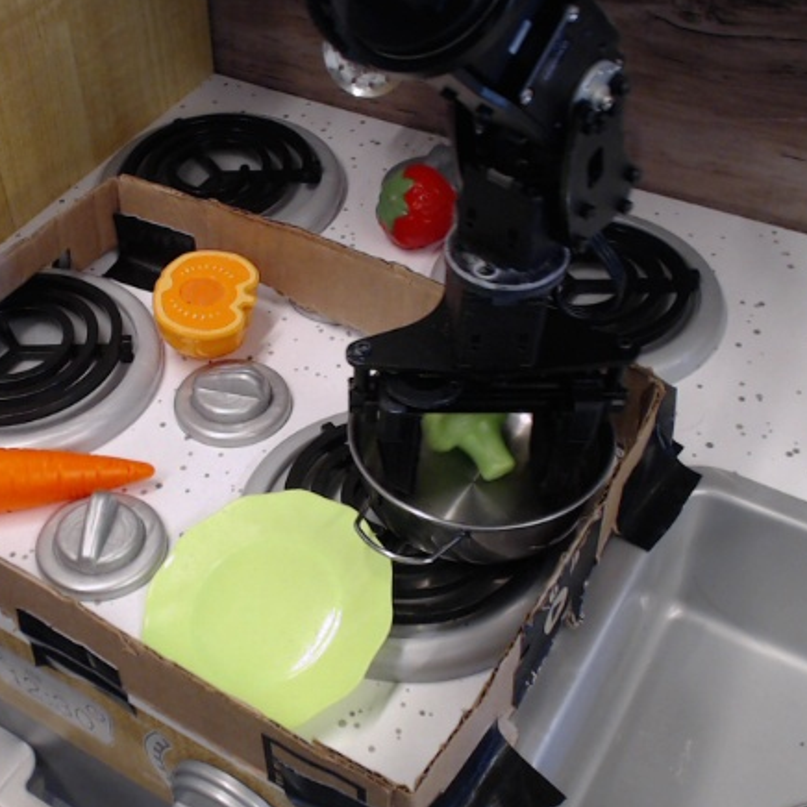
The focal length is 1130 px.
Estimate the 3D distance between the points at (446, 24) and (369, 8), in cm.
1.8
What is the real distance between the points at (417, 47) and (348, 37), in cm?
1.7
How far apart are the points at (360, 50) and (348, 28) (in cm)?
0.6
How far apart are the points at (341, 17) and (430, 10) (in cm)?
2.3
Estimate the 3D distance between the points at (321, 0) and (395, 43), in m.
0.021
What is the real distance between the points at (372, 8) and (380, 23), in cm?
1.1
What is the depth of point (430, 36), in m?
0.253
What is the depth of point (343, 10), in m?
0.261
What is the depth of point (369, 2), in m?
0.243
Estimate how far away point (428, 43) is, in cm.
25.6
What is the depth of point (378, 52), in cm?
25.9
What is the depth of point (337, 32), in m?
0.263
